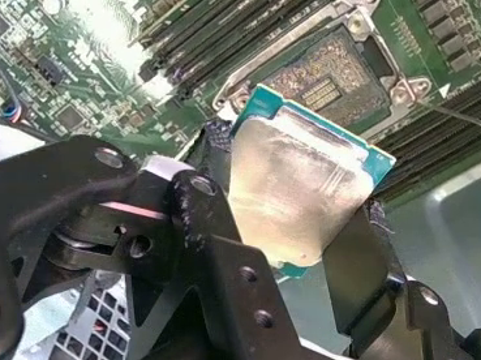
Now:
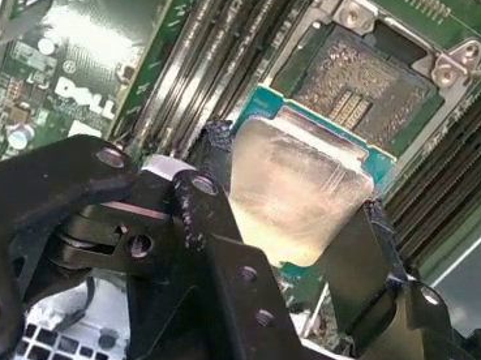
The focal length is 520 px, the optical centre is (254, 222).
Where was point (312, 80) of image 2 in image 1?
[307, 58]
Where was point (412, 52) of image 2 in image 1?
[384, 69]
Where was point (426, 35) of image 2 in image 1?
[398, 61]
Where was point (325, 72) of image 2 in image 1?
[319, 57]
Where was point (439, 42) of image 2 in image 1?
[405, 70]
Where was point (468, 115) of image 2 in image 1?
[402, 131]
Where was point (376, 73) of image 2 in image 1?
[354, 73]
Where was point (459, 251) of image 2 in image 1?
hidden
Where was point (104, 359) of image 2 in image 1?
hidden
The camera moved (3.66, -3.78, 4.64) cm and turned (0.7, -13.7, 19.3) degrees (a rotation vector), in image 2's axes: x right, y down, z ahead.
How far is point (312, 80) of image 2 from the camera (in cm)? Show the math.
Same point in image 1: (307, 58)
Lens distortion: small
With the camera's turn undone = (307, 58) rotated by (-0.7, 13.7, -19.3) degrees = (375, 28)
Shift in x = 375 - 312 = 63 px
Pixels from centre = 375 - 254 = 121 px
Depth = (focal length * move right - pixels from centre * move ahead) / shift = (520 * 3.66 - 121 * 4.64) / 63 = (1903.2 - 561.44) / 63 = 1341.76 / 63 = 21.3 cm
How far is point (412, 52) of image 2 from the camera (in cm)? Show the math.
Same point in image 1: (384, 69)
Lens distortion: small
With the camera's turn undone = (384, 69) rotated by (-0.7, 13.7, -19.3) degrees = (460, 5)
Shift in x = 460 - 412 = 48 px
Pixels from centre = 460 - 254 = 206 px
Depth = (focal length * move right - pixels from centre * move ahead) / shift = (520 * 3.66 - 206 * 4.64) / 48 = (1903.2 - 955.84) / 48 = 947.36 / 48 = 19.7 cm
